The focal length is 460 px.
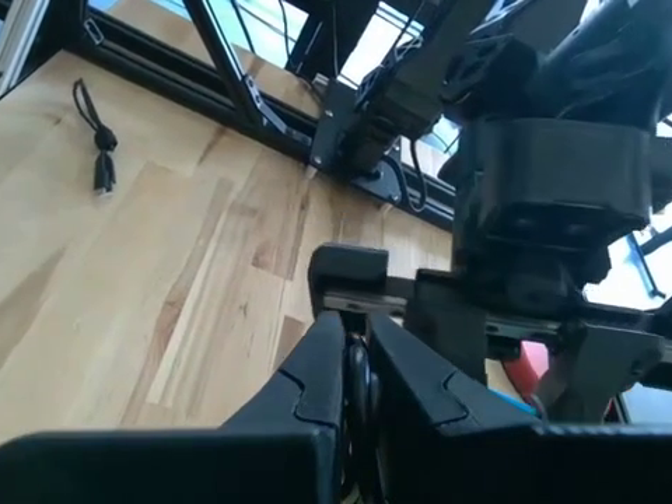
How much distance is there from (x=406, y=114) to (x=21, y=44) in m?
0.394

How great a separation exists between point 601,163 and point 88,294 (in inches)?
13.75

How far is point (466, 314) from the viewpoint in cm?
18.2

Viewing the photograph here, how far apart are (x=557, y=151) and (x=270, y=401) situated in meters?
0.141

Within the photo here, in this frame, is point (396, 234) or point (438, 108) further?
point (396, 234)

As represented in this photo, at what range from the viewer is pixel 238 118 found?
1.774 ft

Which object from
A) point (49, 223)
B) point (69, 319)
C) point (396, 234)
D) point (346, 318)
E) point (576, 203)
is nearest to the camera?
point (576, 203)

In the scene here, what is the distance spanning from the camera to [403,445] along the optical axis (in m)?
0.073

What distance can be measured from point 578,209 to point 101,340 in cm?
32.4

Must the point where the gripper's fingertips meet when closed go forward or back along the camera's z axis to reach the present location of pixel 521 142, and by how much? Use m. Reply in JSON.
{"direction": "forward", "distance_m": 0.054}

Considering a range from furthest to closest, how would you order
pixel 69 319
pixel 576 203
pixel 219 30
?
pixel 219 30 → pixel 69 319 → pixel 576 203

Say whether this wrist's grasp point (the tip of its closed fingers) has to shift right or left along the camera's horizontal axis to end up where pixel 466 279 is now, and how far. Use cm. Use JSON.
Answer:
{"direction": "right", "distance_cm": 5.1}

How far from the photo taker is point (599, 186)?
15.6 cm

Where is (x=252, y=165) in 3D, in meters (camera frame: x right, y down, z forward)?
(-0.098, -0.100, 0.527)

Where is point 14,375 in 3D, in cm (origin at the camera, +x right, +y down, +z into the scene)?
(-21.6, 8.3, 29.3)

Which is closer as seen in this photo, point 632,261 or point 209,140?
point 209,140

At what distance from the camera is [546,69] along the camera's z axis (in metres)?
0.223

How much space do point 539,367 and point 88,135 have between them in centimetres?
53.2

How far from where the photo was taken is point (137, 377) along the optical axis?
1.085 ft

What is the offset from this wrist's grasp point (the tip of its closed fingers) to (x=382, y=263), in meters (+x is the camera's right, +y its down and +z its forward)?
(0.014, -0.014, 0.087)

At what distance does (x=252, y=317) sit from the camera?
1.340 ft

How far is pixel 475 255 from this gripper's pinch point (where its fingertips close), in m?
0.106

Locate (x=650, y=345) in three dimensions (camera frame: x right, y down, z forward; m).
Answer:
(0.117, 0.035, 0.173)

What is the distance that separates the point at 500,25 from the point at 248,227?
0.954ft

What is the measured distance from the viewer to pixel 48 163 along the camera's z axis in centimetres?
39.9

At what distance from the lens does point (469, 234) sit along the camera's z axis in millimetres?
198
